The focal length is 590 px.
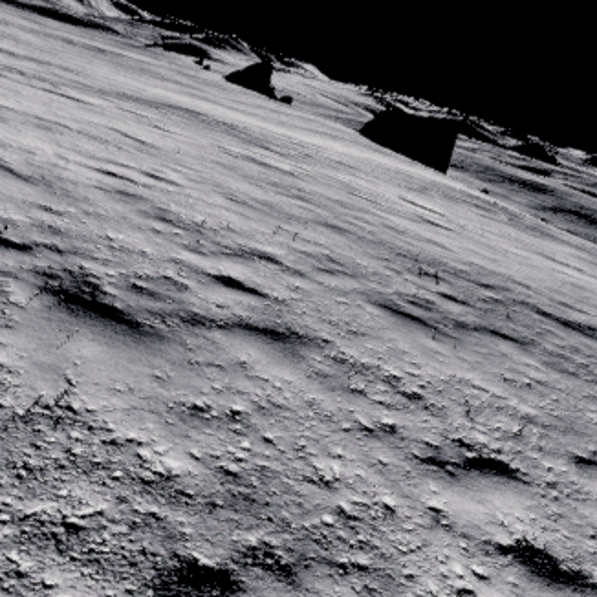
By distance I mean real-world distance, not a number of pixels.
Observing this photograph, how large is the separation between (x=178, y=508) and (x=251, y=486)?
516 mm

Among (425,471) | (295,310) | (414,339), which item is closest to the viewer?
(425,471)

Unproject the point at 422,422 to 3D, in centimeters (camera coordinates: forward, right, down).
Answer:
(502, 106, 106)

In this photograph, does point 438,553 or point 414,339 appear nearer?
point 438,553

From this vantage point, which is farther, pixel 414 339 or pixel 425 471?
pixel 414 339

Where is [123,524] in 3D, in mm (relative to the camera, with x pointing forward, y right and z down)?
(2930, -880, 1141)

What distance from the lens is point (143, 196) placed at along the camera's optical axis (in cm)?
871

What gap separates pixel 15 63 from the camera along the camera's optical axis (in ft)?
86.5

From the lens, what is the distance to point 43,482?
3.01m

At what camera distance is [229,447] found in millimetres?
3796

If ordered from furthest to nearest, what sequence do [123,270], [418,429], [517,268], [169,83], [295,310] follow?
[169,83] > [517,268] > [295,310] > [123,270] > [418,429]

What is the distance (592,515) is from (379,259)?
6049 millimetres

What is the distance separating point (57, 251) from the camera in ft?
19.1

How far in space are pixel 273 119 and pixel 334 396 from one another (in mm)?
45643

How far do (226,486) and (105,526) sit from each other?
0.77m

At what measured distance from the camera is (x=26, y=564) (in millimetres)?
2539

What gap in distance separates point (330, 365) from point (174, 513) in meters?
2.58

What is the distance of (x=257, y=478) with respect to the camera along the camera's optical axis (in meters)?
3.60

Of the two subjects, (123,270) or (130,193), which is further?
(130,193)

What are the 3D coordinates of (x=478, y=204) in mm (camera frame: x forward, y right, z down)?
(28896, 8852, -4595)

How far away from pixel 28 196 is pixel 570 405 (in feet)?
22.4

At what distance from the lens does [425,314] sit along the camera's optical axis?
7.99m

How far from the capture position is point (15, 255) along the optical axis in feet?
17.8
